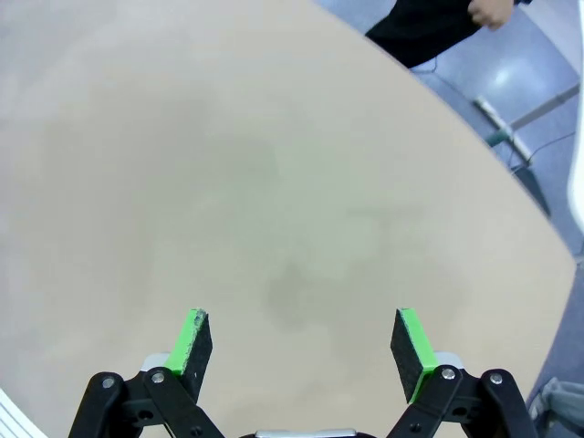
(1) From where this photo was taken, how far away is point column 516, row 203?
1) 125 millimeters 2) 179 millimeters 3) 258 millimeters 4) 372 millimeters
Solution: 4
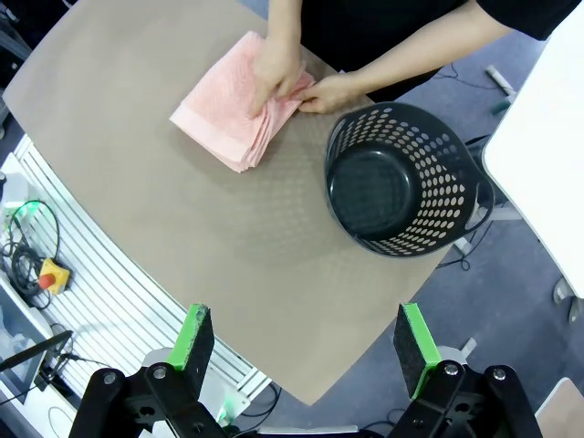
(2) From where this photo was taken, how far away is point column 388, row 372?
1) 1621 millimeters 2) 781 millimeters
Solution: 1
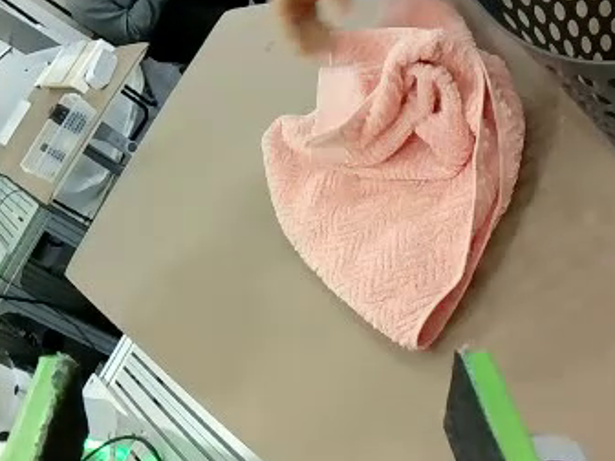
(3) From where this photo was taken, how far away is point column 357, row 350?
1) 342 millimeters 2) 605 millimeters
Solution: 2
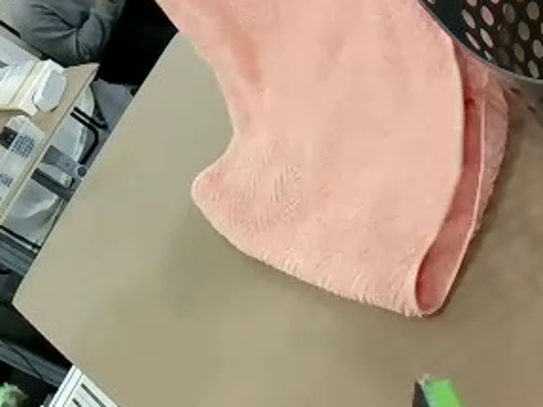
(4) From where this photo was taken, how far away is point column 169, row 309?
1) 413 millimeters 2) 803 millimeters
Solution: 2
